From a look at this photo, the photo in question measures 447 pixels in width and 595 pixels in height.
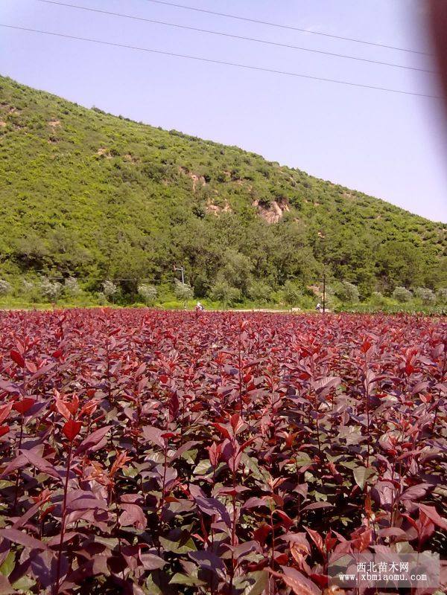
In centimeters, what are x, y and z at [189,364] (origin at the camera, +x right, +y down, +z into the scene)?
(-30, 59, 349)

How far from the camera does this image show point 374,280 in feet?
212

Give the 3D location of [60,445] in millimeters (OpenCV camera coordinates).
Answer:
(-957, 874, 2334)

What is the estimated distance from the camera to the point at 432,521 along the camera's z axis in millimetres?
1088

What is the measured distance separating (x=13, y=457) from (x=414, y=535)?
5.30 feet

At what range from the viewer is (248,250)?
202ft

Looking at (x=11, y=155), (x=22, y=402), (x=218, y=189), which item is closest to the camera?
(x=22, y=402)

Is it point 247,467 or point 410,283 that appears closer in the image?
point 247,467

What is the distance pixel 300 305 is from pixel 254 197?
34990 mm

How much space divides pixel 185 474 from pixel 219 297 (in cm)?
4334

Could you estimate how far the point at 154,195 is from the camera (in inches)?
2625

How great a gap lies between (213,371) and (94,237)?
2084 inches

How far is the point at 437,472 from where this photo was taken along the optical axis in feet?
7.36

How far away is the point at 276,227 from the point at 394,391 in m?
68.1

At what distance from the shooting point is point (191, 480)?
92.8 inches

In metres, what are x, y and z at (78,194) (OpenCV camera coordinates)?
(-21.20, -15.09, 58.06)

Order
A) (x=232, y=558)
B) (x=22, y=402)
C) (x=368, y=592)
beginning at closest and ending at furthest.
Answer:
(x=368, y=592) → (x=232, y=558) → (x=22, y=402)

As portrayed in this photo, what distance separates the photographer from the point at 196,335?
5938 millimetres

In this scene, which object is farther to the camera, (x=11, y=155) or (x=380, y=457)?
(x=11, y=155)

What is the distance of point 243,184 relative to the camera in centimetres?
7931

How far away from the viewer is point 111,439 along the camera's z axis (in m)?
2.29

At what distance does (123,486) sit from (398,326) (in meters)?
7.12

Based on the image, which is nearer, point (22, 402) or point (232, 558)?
point (232, 558)
